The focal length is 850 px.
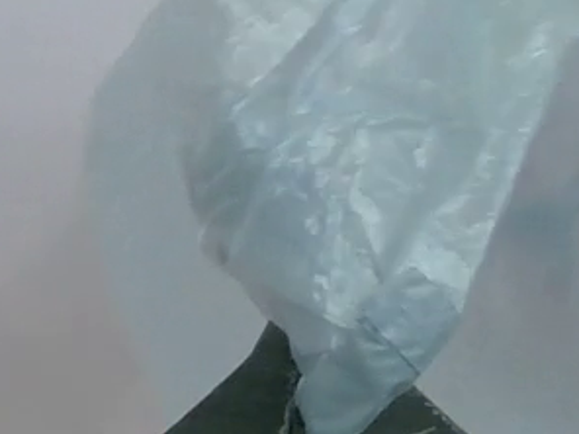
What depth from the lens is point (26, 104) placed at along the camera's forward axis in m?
0.631

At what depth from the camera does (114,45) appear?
658mm

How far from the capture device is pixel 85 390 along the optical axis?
773 mm

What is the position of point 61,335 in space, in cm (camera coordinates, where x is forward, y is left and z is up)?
(73.3, 19.5, -10.1)

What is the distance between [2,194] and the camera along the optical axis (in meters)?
0.649

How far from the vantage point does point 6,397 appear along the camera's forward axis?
28.54 inches

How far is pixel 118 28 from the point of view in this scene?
25.72 inches

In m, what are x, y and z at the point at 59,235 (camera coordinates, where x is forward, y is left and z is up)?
(0.694, 0.186, -0.015)

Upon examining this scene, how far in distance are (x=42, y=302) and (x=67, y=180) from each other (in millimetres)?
108

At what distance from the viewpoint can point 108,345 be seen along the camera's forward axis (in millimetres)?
769

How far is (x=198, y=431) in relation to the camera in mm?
88

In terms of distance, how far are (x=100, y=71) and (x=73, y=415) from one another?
319mm

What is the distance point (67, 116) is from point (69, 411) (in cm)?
28.0
